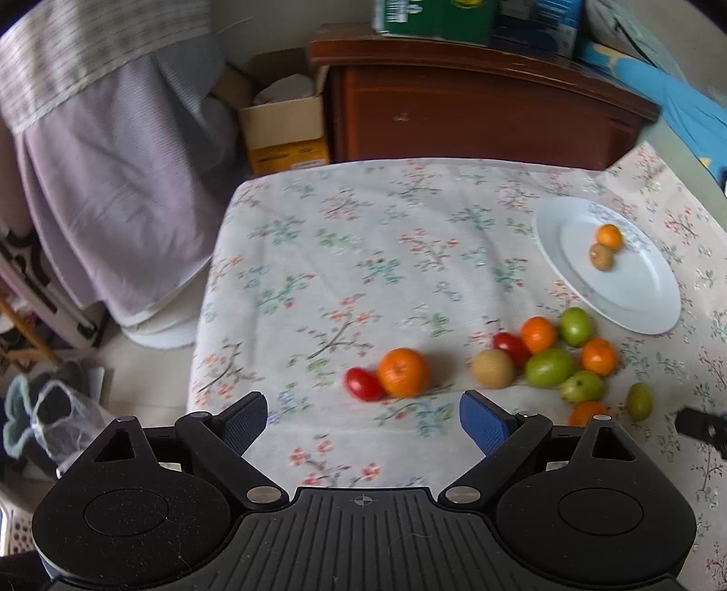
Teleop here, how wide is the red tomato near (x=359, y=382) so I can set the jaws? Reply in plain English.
The width across the red tomato near (x=359, y=382) works out to 18 millimetres.
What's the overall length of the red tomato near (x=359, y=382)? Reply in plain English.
Taking its longest dimension, the red tomato near (x=359, y=382) measures about 28 millimetres.
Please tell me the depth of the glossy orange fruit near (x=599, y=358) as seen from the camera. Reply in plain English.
The z-distance from the camera to the glossy orange fruit near (x=599, y=358) is 210 millimetres.
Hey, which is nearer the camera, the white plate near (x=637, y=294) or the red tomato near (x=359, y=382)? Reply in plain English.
Of the white plate near (x=637, y=294) and the red tomato near (x=359, y=382), the lower depth value goes to the red tomato.
